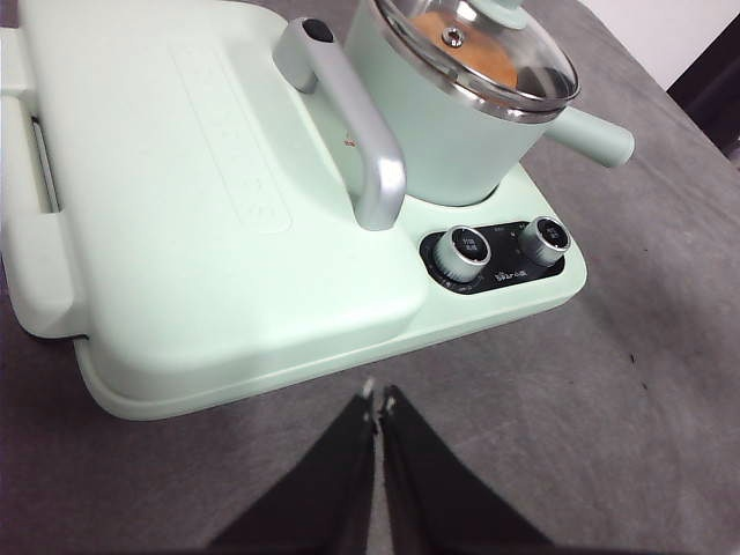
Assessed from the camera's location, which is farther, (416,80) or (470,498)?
(416,80)

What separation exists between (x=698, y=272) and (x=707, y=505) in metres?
0.288

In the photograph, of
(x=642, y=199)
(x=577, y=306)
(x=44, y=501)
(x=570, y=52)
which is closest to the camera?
(x=44, y=501)

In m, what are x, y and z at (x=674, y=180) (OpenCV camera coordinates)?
(0.393, -0.129, 0.702)

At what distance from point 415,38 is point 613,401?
0.310 metres

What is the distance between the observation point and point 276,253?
254 millimetres

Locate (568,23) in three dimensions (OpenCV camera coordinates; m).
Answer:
(0.316, -0.424, 0.880)

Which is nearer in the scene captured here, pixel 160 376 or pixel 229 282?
pixel 160 376

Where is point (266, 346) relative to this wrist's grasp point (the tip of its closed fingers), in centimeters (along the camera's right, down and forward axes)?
(-5.0, 0.0, 10.6)

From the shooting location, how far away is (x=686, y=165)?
2.450ft

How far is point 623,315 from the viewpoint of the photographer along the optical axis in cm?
49.0

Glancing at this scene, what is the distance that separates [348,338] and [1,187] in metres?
0.171

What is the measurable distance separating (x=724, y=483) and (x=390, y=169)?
1.232 feet

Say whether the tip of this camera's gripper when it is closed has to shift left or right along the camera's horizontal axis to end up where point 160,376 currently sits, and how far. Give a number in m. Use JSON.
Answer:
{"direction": "left", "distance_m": 0.087}

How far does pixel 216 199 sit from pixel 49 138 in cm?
8.1

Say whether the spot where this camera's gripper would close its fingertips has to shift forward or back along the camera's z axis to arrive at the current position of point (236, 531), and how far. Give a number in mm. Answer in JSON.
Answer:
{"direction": "back", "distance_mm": 53}

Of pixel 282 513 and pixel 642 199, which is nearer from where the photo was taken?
pixel 282 513

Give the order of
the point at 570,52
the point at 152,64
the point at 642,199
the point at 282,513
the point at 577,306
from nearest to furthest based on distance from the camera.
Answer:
1. the point at 282,513
2. the point at 152,64
3. the point at 577,306
4. the point at 642,199
5. the point at 570,52

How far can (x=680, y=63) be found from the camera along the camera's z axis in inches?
55.32

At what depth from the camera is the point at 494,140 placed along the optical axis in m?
0.331

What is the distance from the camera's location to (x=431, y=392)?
0.352 m

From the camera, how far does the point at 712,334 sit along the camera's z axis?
530 mm

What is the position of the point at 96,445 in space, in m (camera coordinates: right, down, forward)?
(-0.136, 0.081, 0.254)

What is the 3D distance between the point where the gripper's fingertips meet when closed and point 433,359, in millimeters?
250

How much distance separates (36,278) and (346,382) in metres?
0.179

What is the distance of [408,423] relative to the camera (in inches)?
3.91

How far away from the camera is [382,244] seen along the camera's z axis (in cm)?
28.5
